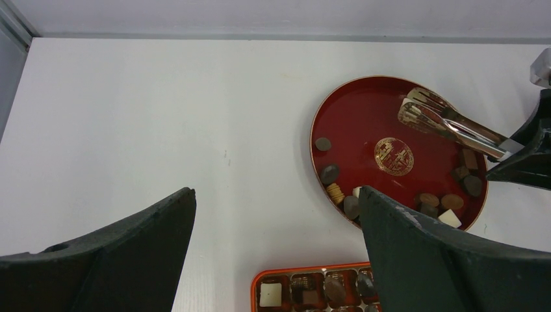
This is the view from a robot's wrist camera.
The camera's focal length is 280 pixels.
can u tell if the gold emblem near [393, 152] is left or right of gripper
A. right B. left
A
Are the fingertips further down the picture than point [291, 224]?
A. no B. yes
A
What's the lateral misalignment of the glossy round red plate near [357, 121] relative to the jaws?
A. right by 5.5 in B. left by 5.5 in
A
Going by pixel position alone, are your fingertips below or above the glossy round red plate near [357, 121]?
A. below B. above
A
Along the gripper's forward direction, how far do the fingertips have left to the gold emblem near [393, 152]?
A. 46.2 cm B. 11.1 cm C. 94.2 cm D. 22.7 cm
D
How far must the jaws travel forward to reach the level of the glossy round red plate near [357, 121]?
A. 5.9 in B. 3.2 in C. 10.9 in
C
